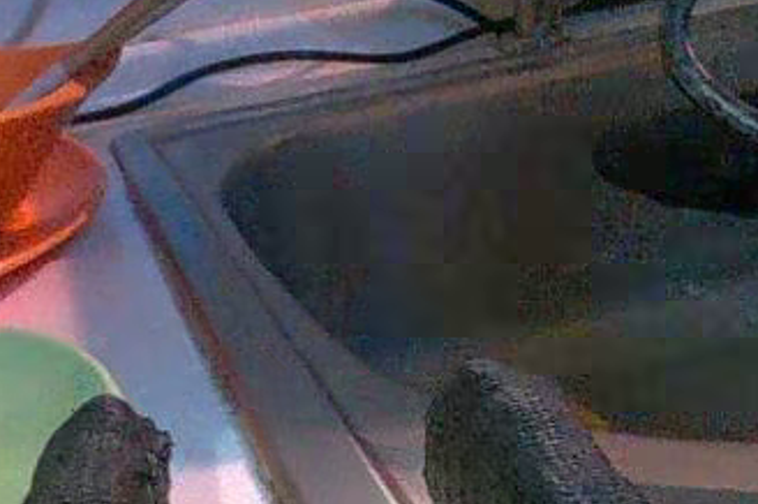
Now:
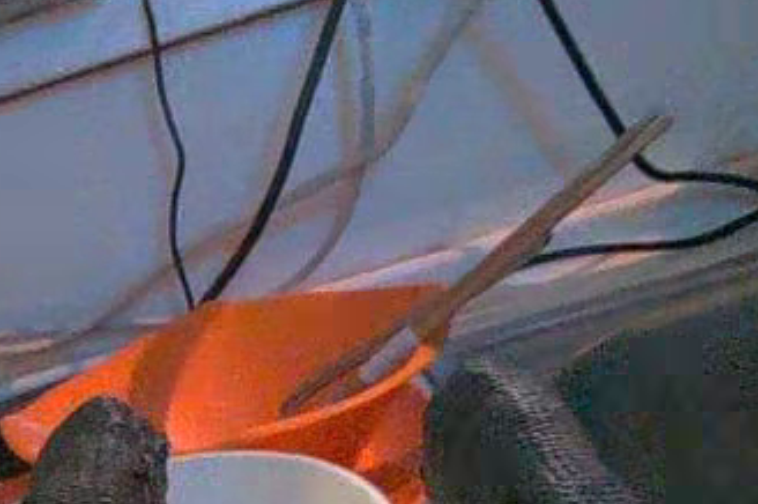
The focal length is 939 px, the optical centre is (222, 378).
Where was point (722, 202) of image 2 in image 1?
[430, 22]
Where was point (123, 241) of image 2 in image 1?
out of view
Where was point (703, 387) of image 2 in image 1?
[385, 192]
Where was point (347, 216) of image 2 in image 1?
out of view
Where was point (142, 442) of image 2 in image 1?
on the gripper
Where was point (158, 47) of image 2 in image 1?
out of view
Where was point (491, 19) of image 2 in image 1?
out of view
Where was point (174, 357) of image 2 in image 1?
out of view
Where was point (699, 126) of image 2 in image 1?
out of view
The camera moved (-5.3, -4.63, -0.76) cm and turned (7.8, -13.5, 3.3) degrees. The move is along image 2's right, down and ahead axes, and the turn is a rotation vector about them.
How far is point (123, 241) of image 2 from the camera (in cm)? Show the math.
In image 1: out of view, so can't triangulate
Depth by eye ≈ 55.4 cm
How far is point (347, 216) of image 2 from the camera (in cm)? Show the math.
In image 1: out of view, so can't triangulate
Depth by eye ≈ 56.0 cm
